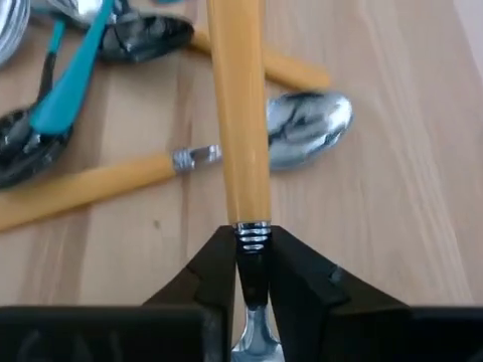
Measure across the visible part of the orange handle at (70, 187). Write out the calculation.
True size ~ 1.6 cm
Edge pixels: (67, 175), (75, 206)
Apparent size = sqrt((75 - 67)**2 + (206 - 175)**2) = 32 px
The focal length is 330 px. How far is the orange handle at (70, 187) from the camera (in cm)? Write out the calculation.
Distance = focal length * true size / apparent size = 330 * 1.6 / 32 = 16.5 cm
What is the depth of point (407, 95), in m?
0.20
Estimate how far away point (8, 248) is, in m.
0.15
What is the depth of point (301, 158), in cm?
16.6
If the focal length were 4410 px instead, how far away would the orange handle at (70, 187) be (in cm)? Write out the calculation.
Distance = focal length * true size / apparent size = 4410 * 1.6 / 32 = 220.5 cm
